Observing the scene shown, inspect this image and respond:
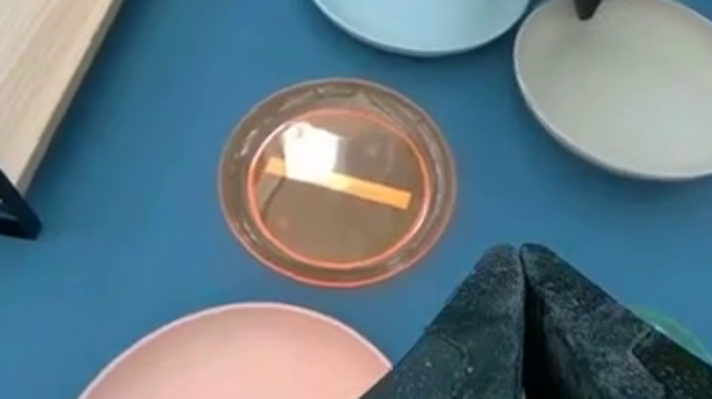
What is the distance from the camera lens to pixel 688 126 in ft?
1.633

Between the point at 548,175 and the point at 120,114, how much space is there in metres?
0.304

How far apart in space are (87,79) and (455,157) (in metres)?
0.265

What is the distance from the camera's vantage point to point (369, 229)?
45.2 cm

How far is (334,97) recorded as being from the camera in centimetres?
49.5

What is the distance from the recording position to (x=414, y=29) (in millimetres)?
528

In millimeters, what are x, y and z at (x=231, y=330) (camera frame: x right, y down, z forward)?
(-70, 76, 413)

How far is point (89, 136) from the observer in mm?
478

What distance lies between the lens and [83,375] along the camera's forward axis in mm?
409

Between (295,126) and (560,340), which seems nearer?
(560,340)

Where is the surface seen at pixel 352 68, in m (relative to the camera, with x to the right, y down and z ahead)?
(-0.001, -0.100, 0.512)

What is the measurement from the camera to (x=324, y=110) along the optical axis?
49.0 cm

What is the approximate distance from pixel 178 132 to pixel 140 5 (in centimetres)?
11.9

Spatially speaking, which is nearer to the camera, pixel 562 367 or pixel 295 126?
pixel 562 367

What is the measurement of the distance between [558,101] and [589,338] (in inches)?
18.06

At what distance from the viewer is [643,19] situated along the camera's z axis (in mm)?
529

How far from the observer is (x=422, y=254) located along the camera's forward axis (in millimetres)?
445

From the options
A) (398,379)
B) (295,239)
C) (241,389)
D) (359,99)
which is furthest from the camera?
(359,99)

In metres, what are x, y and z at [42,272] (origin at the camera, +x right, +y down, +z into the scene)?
(-0.184, 0.042, 0.435)

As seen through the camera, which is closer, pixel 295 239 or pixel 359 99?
pixel 295 239

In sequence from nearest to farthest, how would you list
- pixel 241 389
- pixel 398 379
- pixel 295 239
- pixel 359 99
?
pixel 398 379, pixel 241 389, pixel 295 239, pixel 359 99

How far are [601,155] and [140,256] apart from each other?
1.063 feet

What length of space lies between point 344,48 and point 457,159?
128mm
